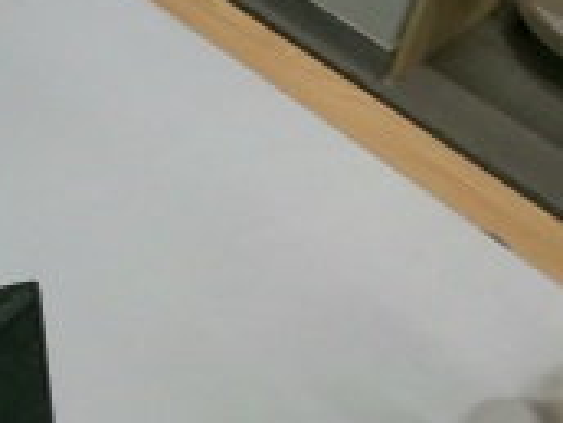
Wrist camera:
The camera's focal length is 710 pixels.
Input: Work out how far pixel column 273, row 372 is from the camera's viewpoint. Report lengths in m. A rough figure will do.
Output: Roughly 0.39 metres from the viewpoint.
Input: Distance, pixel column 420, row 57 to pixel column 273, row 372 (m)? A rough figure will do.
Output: Best guess: 1.51 metres.
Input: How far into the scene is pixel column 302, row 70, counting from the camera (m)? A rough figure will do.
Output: About 0.63 metres from the camera.
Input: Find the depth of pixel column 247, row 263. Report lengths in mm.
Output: Estimated at 439 millimetres.
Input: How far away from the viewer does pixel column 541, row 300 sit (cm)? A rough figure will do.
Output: Its depth is about 47 centimetres.
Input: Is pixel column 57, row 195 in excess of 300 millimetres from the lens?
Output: yes
